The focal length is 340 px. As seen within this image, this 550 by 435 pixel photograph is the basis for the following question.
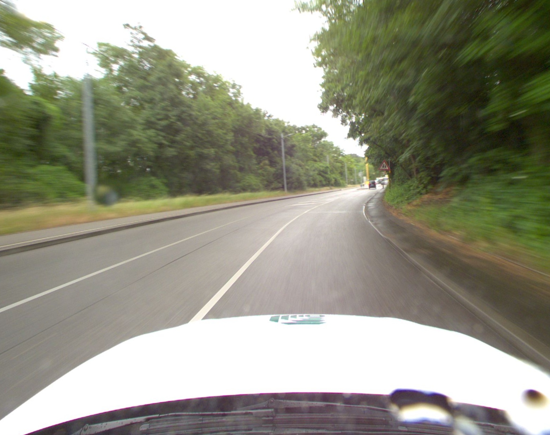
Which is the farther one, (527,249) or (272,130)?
(272,130)

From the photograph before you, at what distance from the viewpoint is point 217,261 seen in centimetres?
722

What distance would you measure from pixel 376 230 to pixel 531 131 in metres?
5.66

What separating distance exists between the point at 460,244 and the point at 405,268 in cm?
198

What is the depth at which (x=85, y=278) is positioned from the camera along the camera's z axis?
6.16 m

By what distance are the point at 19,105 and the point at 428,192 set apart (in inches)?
823

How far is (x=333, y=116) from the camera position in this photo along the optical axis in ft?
97.2

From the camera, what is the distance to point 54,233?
465 inches

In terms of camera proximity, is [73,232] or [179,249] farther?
[73,232]

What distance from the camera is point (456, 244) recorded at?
744 cm

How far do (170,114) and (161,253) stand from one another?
2348 cm

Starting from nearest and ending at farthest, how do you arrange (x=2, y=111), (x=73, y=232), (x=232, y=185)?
(x=73, y=232), (x=2, y=111), (x=232, y=185)

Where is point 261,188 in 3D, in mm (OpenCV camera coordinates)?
(-1740, -3910, 44801)

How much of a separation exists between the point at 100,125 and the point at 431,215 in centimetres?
2564

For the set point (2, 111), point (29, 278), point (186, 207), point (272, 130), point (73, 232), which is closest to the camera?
point (29, 278)

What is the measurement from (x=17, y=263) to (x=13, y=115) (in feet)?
40.2

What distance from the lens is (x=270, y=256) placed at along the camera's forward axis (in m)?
7.66

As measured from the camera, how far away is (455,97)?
9.86 metres

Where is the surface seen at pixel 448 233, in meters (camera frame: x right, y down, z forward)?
(4.46, 0.41, 8.56)

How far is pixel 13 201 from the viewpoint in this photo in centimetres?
1652

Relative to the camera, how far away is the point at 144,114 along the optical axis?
28124 millimetres

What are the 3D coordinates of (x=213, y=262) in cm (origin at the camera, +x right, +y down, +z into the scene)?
(-127, 90, 721)
